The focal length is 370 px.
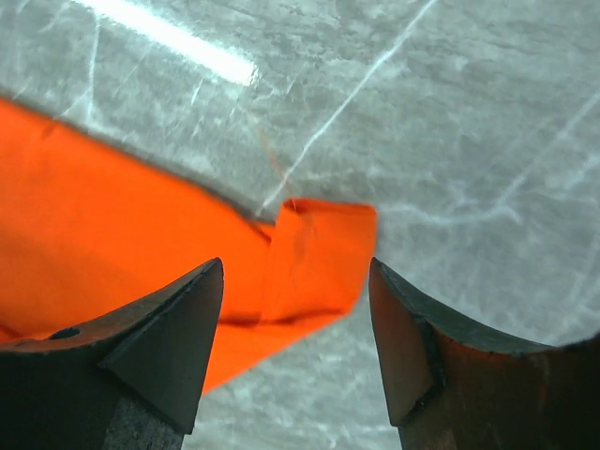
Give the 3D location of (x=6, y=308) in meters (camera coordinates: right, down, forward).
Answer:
(-0.224, 0.064, 0.271)

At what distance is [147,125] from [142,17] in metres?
0.062

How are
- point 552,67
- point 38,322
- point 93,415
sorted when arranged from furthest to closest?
1. point 38,322
2. point 552,67
3. point 93,415

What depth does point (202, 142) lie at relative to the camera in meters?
0.234

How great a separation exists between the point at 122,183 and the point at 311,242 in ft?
0.415

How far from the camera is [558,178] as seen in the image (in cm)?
23.3

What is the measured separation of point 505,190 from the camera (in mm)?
237

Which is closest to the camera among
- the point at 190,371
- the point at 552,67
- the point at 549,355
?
the point at 549,355

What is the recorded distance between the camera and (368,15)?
0.689ft

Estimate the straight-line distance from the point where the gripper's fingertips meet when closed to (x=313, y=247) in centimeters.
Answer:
8.4

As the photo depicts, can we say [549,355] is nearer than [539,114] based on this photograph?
Yes

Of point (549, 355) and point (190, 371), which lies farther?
point (190, 371)

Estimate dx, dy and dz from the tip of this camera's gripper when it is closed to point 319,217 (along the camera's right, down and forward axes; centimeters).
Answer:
(1.3, -2.2, 7.5)

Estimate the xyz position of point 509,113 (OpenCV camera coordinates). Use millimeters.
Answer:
(123, -67, 223)

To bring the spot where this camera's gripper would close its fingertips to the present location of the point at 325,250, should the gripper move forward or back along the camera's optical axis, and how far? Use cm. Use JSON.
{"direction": "forward", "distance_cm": 8.6}

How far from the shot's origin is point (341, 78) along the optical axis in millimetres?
220

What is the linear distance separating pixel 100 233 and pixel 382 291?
205mm

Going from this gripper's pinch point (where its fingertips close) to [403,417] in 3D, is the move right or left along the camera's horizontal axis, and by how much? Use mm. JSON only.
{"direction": "right", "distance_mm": 30}

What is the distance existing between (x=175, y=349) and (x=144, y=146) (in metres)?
0.176

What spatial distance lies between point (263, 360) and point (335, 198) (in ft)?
0.449

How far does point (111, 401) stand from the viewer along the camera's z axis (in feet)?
0.220

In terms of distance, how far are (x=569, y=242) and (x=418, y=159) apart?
0.391 ft

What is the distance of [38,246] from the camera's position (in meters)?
0.251

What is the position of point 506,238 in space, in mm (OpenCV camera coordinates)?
(134, 10, 246)

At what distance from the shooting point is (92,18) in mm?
215

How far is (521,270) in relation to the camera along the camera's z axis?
0.252 metres

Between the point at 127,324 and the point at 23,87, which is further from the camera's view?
the point at 23,87
